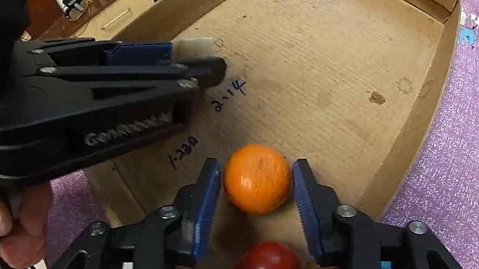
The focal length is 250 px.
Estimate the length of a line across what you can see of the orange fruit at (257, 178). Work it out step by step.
True size: about 3.3 cm
Edge pixels: (257, 144), (257, 214)
Size in pixels = 214 - 144 = 70 px
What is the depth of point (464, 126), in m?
0.130
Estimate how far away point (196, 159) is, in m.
0.143
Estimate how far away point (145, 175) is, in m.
0.142
